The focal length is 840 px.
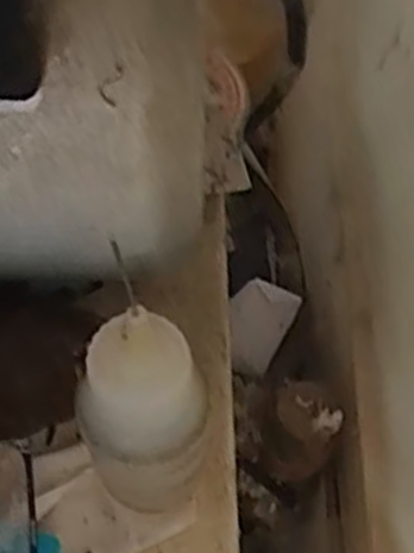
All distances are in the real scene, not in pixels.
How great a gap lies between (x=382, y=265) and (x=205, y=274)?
0.07 meters

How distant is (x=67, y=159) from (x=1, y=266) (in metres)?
0.04

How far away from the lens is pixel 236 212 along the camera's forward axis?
19.86 inches

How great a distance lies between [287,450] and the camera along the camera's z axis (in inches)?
14.06

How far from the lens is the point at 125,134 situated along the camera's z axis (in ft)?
0.58

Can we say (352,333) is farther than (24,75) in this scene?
Yes

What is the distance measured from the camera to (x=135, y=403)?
18.8cm

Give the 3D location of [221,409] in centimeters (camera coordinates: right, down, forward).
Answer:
(0.5, 4.4, 27.2)

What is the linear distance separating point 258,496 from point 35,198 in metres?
0.22

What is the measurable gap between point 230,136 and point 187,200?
11.6 centimetres

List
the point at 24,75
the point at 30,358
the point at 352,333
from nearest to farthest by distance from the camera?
the point at 24,75 < the point at 30,358 < the point at 352,333

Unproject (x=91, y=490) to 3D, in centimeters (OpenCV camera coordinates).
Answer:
(-3.7, 6.8, 26.0)

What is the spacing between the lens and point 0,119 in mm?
176

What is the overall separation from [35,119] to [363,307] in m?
0.20

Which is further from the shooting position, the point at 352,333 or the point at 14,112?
the point at 352,333

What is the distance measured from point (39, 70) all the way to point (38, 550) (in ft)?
0.45

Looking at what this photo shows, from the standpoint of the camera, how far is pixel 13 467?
242mm

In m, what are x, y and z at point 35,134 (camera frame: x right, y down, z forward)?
(-0.036, -0.029, 0.178)

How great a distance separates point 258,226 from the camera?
52.0 cm

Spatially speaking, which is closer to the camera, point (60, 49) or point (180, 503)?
point (60, 49)

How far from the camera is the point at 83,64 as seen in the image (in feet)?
0.57

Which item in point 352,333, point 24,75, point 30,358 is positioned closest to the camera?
point 24,75

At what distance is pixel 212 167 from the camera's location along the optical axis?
0.968 feet
